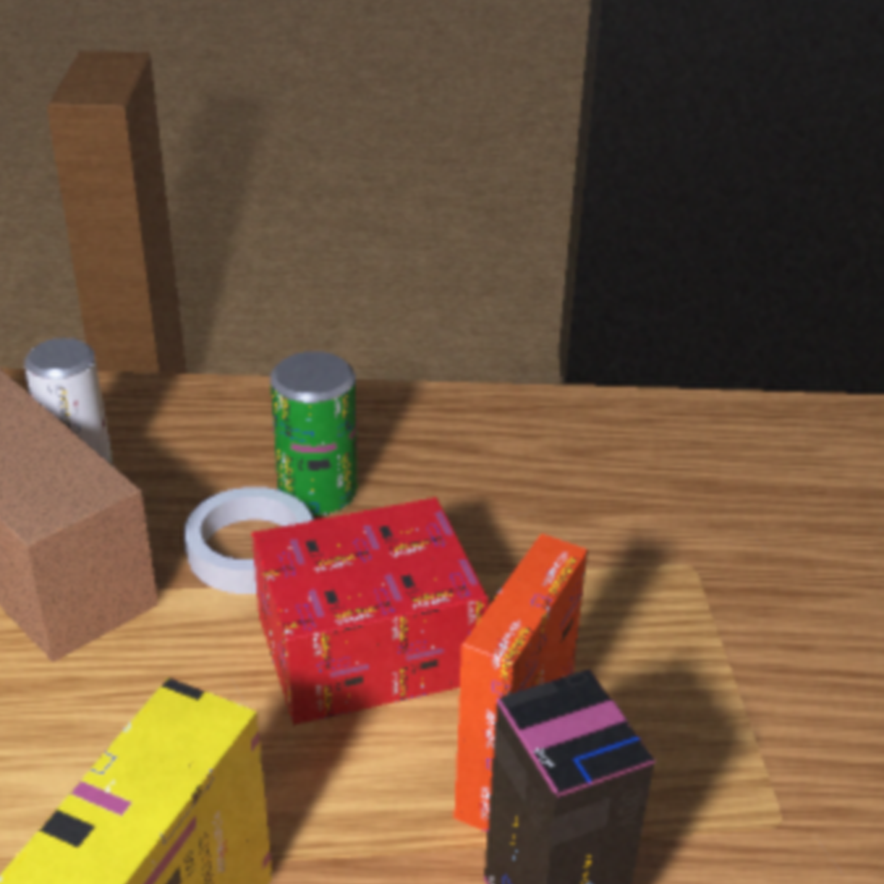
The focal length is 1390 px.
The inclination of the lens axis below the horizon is 37 deg.
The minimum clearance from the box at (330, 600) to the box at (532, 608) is 4 centimeters.
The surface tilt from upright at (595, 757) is 90 deg.
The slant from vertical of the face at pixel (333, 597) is 90 deg.
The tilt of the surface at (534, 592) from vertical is 90 deg.
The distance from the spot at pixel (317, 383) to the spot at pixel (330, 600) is 21 centimeters.
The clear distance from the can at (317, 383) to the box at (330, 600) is 10 centimeters.
